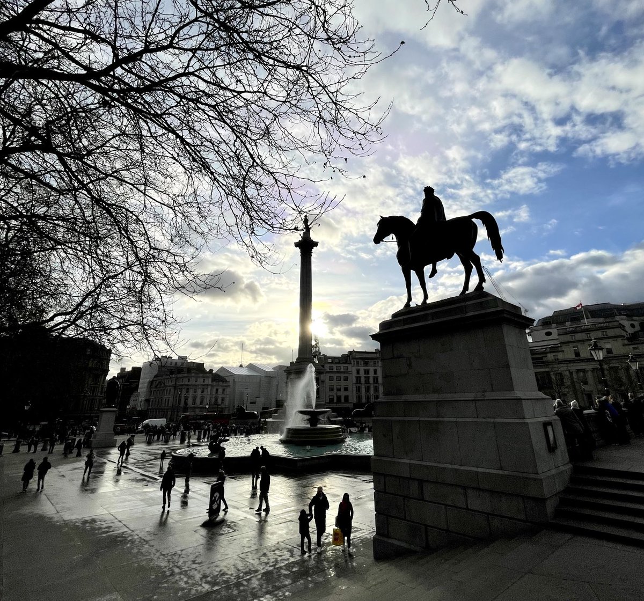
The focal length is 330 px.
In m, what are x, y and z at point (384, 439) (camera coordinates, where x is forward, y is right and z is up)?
(8.13, 1.52, -3.38)

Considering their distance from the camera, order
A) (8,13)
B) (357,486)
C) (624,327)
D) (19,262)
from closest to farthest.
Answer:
(8,13) → (19,262) → (357,486) → (624,327)

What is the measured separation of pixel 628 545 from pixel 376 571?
4078mm

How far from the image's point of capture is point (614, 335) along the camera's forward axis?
58.5 m

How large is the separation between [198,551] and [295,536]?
2395mm

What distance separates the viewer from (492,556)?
5055 millimetres

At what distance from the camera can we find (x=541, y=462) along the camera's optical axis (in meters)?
5.98

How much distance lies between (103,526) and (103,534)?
860mm

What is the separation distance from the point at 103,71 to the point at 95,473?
21.2 m

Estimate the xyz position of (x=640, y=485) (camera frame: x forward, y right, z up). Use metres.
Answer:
(5.87, 5.61, -3.26)

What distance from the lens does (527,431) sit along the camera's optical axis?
6008mm

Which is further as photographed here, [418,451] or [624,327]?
[624,327]

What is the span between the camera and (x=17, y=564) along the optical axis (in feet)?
24.0

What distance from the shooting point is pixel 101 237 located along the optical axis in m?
6.64

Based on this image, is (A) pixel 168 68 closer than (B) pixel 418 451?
Yes

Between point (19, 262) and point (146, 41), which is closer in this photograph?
point (146, 41)

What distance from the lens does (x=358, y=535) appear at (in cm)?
885

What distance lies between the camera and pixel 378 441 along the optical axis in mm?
8242

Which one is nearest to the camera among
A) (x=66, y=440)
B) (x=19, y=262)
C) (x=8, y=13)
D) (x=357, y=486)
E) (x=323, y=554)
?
(x=8, y=13)

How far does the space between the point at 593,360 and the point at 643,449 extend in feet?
203

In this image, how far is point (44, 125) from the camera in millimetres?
4996

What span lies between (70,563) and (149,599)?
291 cm

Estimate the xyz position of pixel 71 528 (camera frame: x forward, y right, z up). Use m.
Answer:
(9.65, -7.24, -6.59)
